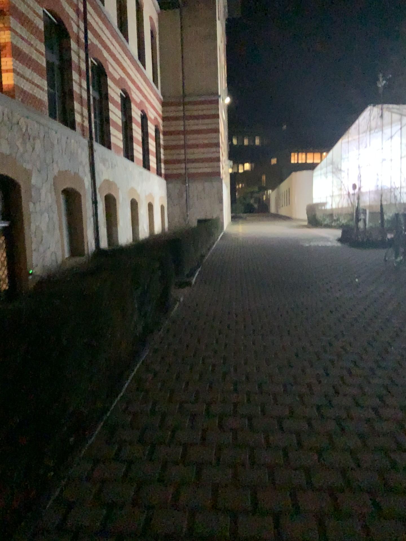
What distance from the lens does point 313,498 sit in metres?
2.22

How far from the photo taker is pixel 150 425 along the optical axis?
2.98 metres

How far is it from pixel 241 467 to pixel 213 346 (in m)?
2.07

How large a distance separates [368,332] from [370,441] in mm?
2328

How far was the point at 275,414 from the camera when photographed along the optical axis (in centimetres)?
310

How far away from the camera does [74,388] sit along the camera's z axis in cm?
307

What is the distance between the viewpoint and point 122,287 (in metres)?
4.27

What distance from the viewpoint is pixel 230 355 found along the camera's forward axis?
4.28 meters

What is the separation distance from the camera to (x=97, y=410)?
319 cm

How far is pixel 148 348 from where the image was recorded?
4523mm

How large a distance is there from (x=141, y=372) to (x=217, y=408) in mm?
936

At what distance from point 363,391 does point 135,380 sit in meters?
1.80

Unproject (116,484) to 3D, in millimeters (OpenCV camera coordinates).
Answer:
(-446, 1141, 2344)

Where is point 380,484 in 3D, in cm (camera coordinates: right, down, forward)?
(92, 113, 232)

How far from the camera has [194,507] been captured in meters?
2.15

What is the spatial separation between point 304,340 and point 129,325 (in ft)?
5.97

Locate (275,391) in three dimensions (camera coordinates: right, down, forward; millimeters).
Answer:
(560, 973, 3469)
